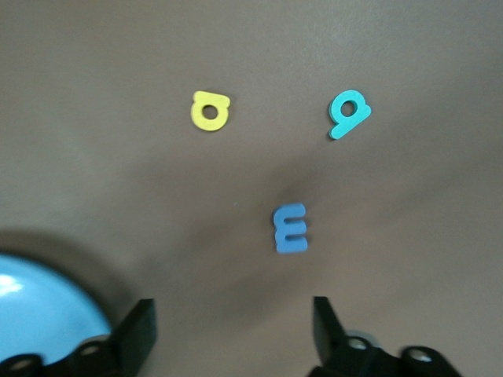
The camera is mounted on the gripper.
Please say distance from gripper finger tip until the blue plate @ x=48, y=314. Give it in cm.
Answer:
My estimate: 18.0 centimeters.
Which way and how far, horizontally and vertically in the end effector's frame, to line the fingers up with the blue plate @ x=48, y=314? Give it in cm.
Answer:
It's 15.7 centimeters to the left and 4.4 centimeters down.
